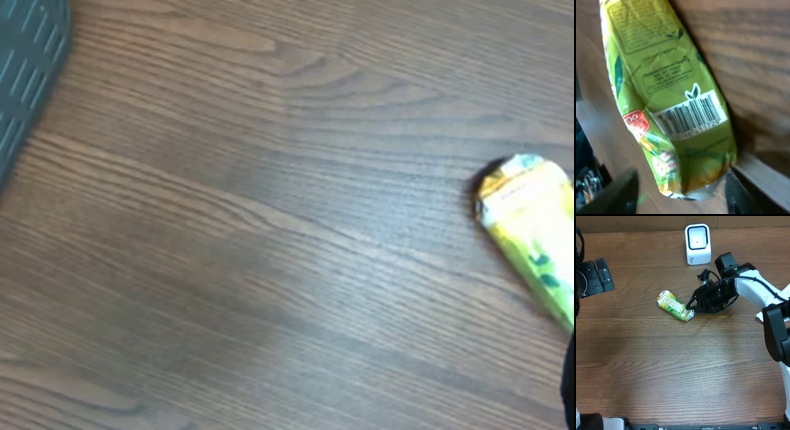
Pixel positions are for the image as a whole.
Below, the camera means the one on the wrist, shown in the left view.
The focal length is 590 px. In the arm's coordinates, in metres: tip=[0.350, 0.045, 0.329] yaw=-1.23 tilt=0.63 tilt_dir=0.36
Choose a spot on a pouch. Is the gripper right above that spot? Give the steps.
Pouch: at (551, 251)
Where the gripper would land: (249, 273)
Gap right in the picture ≈ 0.199 m
Gap up in the picture ≈ 0.016 m
Picture right, in the arm's axes = (cos(yaw), sin(yaw)) = (cos(-1.23), sin(-1.23)) = (0.334, -0.942)
Picture up, in the arm's axes = (-sin(yaw), cos(yaw)) = (0.942, 0.334)
Move = gap right × picture right + gap up × picture up = 0.199 × (0.334, -0.942) + 0.016 × (0.942, 0.334) = (0.082, -0.182) m
New position = tip + move = (0.350, 0.045) + (0.082, -0.182) = (0.432, -0.137) m
Distance to move = √(0.082² + (-0.182)²) = 0.200 m
Lined up (within 0.02 m)? 0.200 ≥ 0.02, so no
